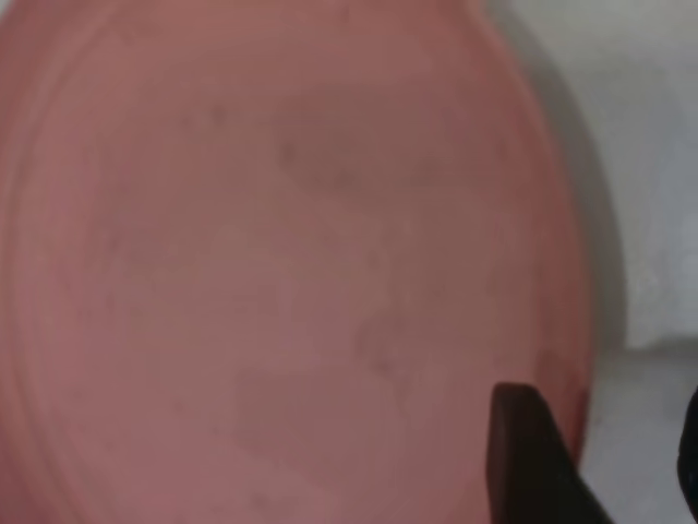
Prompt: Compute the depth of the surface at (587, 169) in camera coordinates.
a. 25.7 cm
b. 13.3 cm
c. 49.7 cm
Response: b. 13.3 cm

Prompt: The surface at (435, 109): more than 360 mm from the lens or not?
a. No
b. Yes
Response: a. No

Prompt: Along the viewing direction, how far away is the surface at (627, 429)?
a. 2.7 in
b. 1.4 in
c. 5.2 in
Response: c. 5.2 in

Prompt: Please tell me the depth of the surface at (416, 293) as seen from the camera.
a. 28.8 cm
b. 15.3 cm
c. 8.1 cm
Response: b. 15.3 cm

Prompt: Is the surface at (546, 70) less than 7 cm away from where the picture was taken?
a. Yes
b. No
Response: b. No

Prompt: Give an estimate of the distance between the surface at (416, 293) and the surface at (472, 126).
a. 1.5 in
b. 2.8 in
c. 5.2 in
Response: a. 1.5 in

